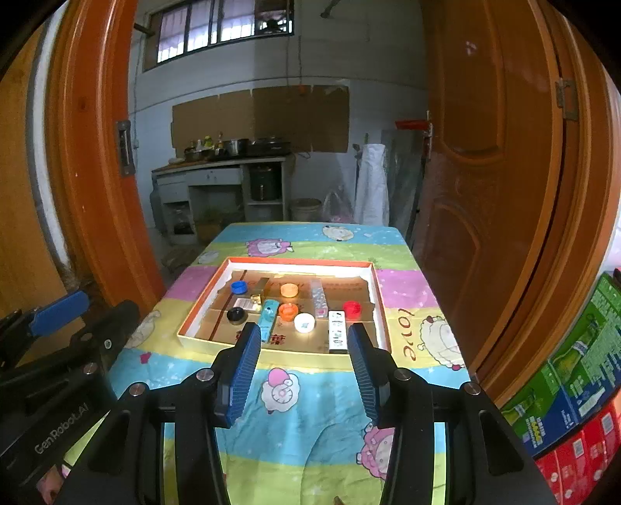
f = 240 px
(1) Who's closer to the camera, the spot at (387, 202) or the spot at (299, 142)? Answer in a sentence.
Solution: Measured from the camera, the closer of the spot at (387, 202) and the spot at (299, 142) is the spot at (387, 202).
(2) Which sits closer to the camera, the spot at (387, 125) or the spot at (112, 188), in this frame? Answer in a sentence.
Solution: Out of the spot at (387, 125) and the spot at (112, 188), closest to the camera is the spot at (112, 188).
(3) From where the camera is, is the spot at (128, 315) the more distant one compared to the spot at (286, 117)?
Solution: nope
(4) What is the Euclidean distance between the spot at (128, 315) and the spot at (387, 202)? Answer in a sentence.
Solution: A straight line from the spot at (128, 315) to the spot at (387, 202) would be 1.63m long.
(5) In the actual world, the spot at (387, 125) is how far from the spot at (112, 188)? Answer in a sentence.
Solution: As the crow flies, the spot at (387, 125) to the spot at (112, 188) is 2.24m.
